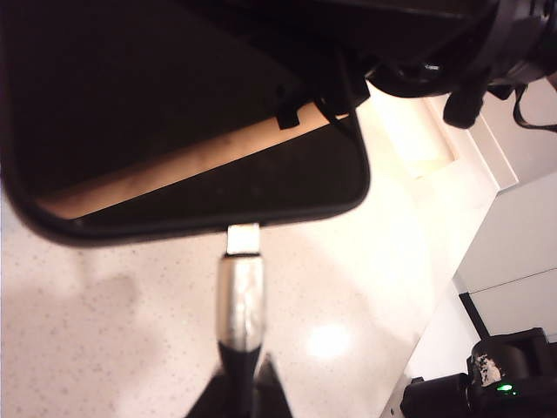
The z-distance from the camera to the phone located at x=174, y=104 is 8.0 cm.
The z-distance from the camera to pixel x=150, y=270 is 18.4 cm.
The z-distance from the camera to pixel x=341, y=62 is 11.1 cm.
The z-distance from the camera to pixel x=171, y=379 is 17.0 cm.
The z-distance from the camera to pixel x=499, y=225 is 206.5 cm.
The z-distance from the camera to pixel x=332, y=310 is 28.1 cm.
